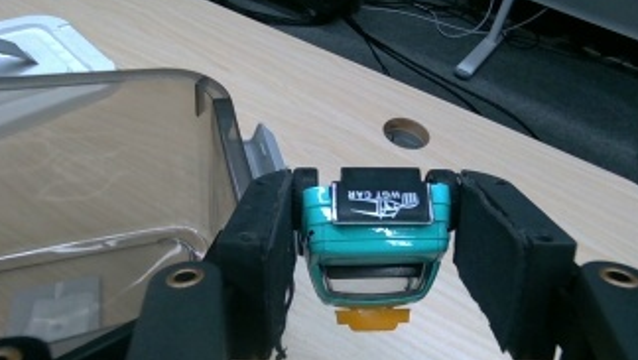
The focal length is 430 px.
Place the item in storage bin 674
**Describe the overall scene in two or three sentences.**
A black gripper is holding a teal toy car above a light wood desk. A see-through plastic container sits on the left, and dark cables lie on the floor beyond the desk.

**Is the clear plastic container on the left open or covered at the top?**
The container is open at the top.

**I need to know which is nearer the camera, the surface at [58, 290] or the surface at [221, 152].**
The surface at [221, 152]

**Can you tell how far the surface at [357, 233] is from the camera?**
0.092 m

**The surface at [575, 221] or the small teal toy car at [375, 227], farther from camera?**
The surface at [575, 221]

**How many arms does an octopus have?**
An octopus has eight arms.

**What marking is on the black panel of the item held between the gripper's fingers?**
It has white lettering and a white line drawing on it.

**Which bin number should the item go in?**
Bin 674

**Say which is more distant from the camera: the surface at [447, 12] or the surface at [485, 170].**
The surface at [447, 12]

